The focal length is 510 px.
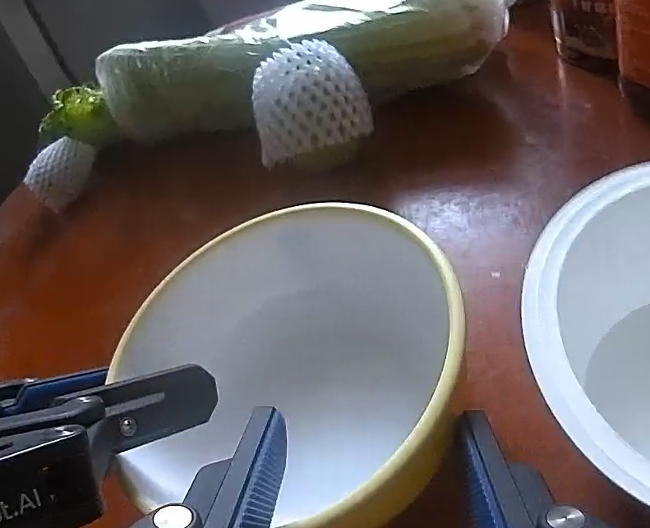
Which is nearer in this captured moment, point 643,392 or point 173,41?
point 643,392

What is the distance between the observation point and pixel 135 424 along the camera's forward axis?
0.12m

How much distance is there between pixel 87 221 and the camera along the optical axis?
1.159 ft

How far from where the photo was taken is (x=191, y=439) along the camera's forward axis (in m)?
0.15

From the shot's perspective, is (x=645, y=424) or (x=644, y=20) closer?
(x=645, y=424)

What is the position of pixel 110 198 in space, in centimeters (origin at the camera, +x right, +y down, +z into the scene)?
(-16.5, -5.1, 36.3)

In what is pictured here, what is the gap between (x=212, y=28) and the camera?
50.57 inches

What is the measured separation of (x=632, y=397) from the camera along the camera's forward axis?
12.5 centimetres

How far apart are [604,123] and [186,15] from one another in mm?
1212

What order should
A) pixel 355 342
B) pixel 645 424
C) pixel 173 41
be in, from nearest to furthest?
pixel 645 424 < pixel 355 342 < pixel 173 41

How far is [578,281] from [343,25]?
0.20 m

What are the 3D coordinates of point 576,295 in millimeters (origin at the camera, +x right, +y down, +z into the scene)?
(64, 8, 118)

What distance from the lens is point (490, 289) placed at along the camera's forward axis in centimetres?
18.4

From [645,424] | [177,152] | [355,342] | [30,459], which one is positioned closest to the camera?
[30,459]

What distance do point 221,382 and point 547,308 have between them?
11.2 cm

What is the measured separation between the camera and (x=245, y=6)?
1239 millimetres

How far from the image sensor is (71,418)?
3.88 inches

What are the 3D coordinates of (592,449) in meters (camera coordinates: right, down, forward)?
(0.050, 0.035, 0.081)

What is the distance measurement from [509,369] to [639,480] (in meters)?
0.09

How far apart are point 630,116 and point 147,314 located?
250 mm

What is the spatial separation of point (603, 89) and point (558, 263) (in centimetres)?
20.1

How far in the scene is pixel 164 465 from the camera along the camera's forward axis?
13.4 cm

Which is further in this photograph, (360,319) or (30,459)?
(360,319)
